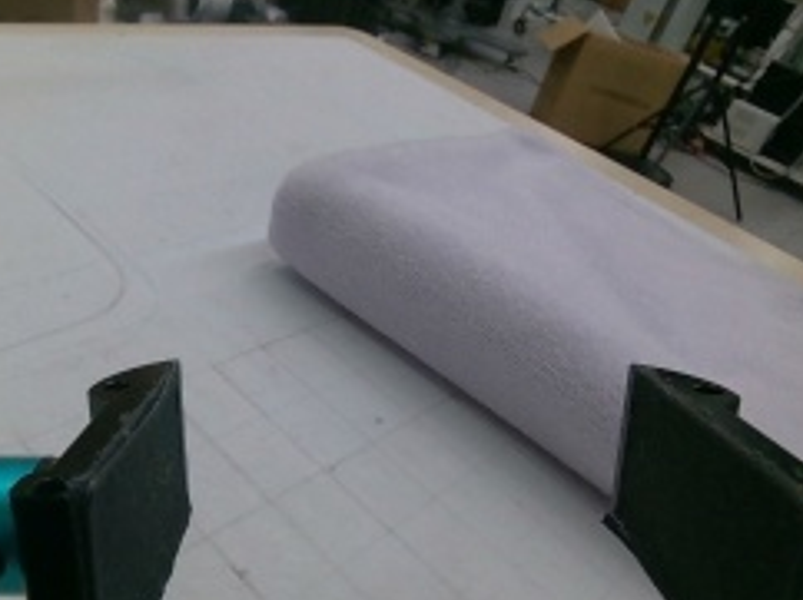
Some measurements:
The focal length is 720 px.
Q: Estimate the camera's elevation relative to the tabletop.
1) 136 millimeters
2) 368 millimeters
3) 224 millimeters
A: 1
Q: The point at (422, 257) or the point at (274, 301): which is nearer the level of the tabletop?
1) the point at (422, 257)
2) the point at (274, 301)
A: 2
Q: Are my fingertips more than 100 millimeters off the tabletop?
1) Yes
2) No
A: 2
